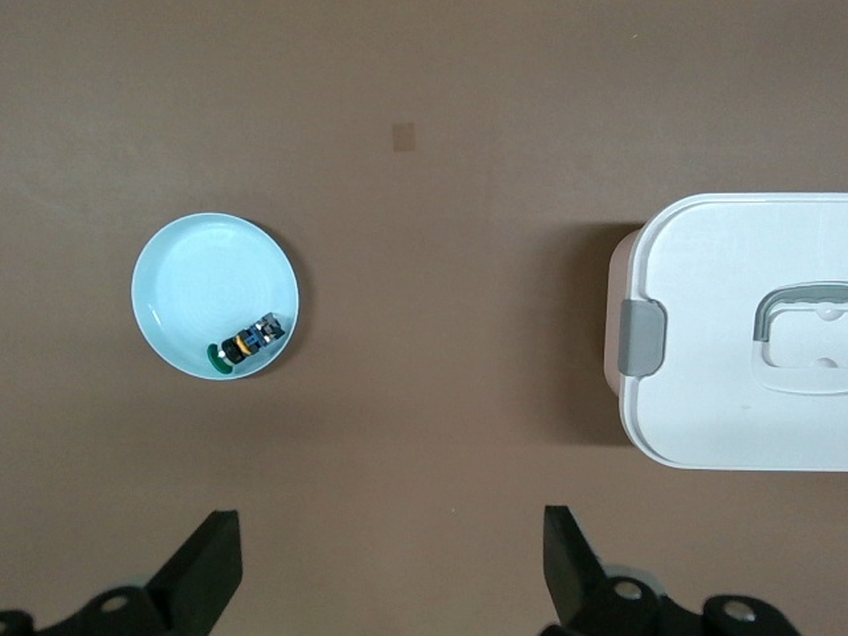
Q: How much farther forward along the tool axis is the box at x=742, y=305 than the fingertips? Roughly is fine. Reply in plain English.
A: Something like 0.27m.
Q: Shift the hand to face the box at x=742, y=305: how much over and up or down? Roughly is fine. Reply in plain English.
A: Move 0.28m right and 0.05m up to align with the box at x=742, y=305.
